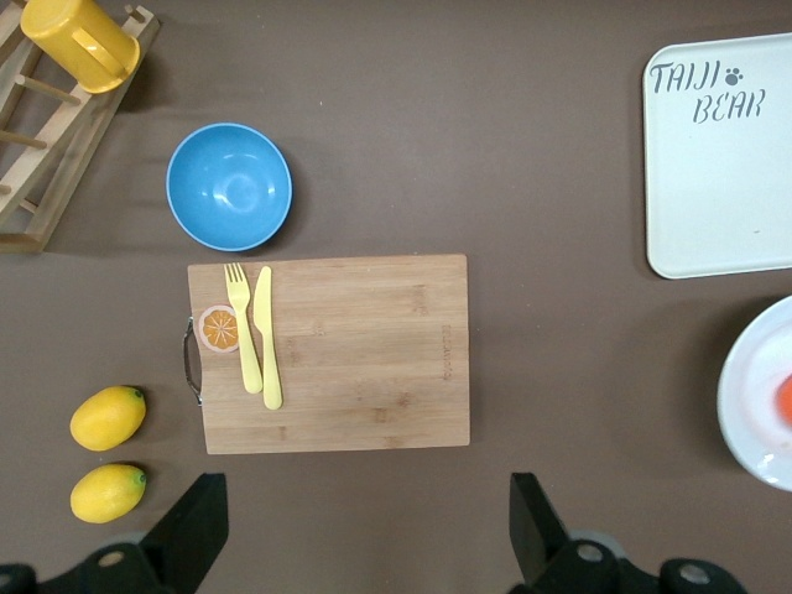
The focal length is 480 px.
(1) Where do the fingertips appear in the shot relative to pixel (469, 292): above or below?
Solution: The fingertips appear below pixel (469, 292) in the shot.
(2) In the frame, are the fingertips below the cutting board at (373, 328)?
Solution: Yes.
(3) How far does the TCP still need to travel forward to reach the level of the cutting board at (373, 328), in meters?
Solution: About 0.409 meters along the axis.
